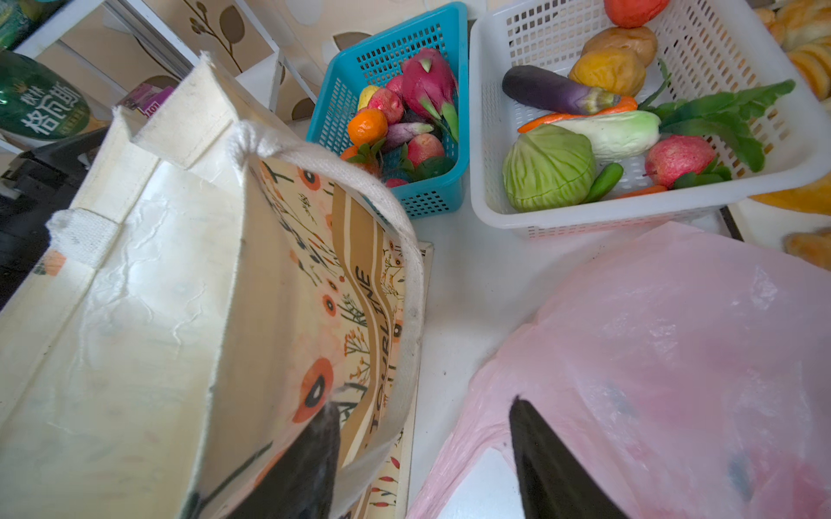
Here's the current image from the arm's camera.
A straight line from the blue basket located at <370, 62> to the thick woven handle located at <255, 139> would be 50.9 cm long.
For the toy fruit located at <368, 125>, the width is 6.0 cm.
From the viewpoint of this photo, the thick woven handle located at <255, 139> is 13.1 cm away.
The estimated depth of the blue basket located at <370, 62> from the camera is 54.8 cm.
